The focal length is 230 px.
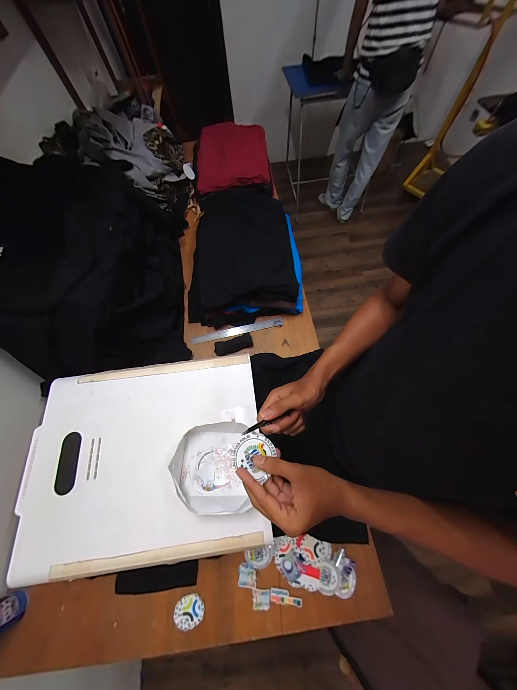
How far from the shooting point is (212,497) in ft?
1.50

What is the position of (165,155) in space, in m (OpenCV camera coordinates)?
(-0.398, -0.814, 0.982)

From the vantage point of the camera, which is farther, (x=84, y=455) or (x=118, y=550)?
(x=84, y=455)

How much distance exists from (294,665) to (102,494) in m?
1.38

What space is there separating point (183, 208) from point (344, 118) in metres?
1.41

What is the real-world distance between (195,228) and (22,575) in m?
1.14

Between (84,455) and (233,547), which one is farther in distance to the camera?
(84,455)

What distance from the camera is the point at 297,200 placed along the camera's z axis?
2074 mm

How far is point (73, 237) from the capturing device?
574 mm

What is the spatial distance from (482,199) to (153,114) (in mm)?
1523

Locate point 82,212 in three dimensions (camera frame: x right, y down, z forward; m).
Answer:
(-0.467, -0.351, 0.606)

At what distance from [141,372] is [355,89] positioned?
206.8 cm

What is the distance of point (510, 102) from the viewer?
1.15 meters

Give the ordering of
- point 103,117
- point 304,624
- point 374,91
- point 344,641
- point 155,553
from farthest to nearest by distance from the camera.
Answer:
point 374,91 → point 103,117 → point 344,641 → point 304,624 → point 155,553

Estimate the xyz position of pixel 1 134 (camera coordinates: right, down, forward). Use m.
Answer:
(-0.912, -0.745, 0.811)

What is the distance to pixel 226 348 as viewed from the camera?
0.76 m

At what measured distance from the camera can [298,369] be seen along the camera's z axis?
698mm

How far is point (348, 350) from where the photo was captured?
16.58 inches

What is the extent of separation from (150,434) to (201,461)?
0.442ft

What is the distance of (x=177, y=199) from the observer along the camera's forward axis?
100.8cm

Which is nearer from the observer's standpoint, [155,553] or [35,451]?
[155,553]

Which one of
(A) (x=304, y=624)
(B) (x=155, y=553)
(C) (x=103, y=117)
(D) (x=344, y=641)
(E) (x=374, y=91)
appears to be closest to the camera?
(B) (x=155, y=553)

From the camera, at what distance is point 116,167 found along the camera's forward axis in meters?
0.82
